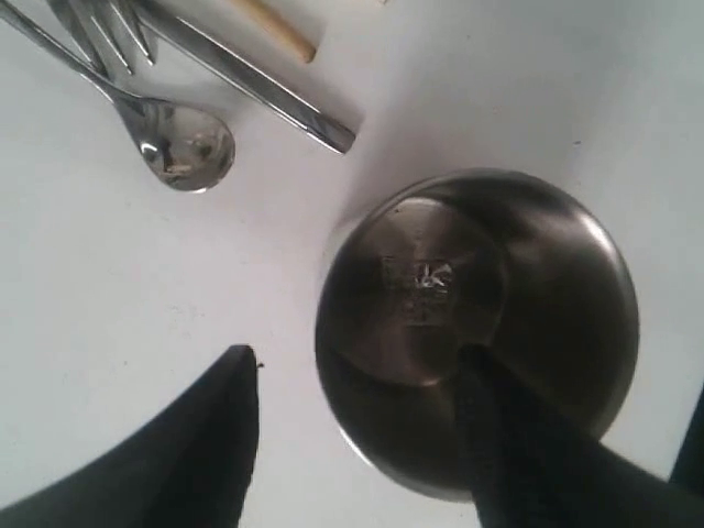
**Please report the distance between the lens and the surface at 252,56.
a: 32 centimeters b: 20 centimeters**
b

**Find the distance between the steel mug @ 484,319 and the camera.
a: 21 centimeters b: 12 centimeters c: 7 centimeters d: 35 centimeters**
a

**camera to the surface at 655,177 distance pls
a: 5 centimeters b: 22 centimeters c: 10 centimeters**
b

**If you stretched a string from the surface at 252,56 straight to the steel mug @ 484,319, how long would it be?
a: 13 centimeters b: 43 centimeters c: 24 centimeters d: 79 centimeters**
a

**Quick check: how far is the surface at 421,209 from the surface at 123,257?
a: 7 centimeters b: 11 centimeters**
b

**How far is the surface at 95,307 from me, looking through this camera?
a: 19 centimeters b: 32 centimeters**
a

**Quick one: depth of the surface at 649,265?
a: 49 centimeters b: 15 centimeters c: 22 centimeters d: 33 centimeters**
c

